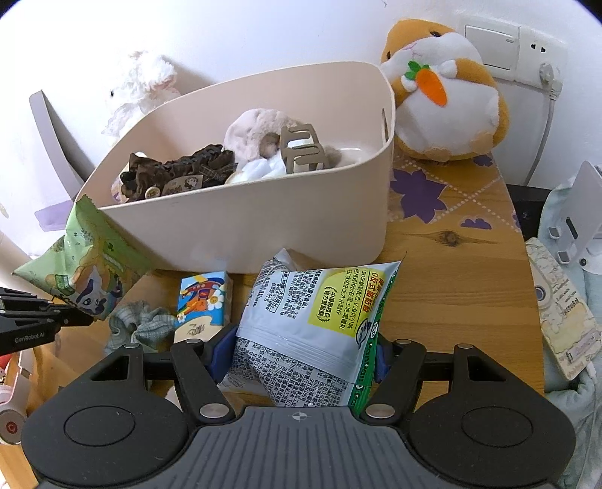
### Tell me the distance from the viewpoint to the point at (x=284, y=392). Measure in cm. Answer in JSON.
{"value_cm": 9.0}

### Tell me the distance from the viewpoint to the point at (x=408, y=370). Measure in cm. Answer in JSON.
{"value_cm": 6.9}

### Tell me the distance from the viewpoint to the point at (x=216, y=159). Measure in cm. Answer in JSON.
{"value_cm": 16.7}

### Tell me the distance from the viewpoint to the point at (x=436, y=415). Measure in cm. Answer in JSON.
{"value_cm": 4.4}

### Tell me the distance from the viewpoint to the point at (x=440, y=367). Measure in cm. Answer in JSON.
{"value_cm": 7.2}

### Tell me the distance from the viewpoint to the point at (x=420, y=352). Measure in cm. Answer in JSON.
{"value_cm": 7.9}

